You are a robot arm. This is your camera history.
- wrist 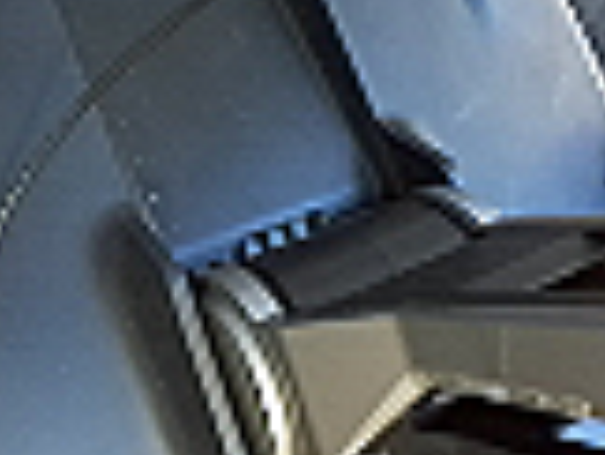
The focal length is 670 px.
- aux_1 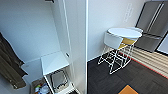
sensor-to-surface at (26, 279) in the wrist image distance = 15 inches.
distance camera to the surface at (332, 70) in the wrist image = 20 inches.
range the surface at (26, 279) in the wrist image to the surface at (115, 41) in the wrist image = 7 inches.
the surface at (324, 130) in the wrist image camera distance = 20 inches.
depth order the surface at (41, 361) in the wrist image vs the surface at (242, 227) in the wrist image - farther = The surface at (242, 227) in the wrist image.
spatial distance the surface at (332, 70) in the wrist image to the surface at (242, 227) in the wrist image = 6 inches.
